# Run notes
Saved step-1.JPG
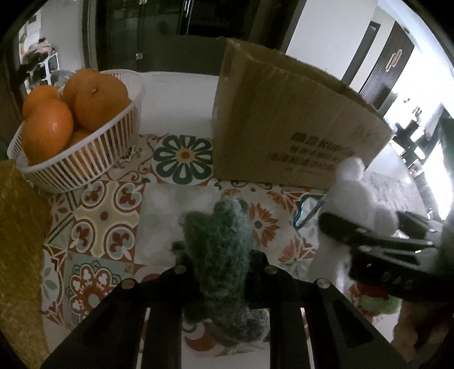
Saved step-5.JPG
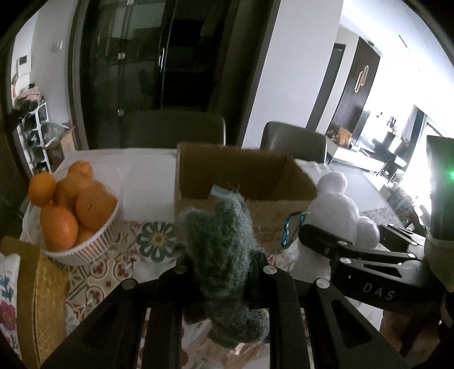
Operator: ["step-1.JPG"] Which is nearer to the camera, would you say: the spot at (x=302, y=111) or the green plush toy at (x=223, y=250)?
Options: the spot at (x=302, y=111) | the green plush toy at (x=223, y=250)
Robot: the green plush toy at (x=223, y=250)
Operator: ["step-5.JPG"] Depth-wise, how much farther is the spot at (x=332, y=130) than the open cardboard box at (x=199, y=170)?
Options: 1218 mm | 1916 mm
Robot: 1916 mm
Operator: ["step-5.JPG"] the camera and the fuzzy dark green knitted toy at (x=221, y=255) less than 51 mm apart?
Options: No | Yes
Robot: No
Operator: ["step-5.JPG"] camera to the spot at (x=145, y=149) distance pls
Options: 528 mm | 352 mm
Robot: 528 mm
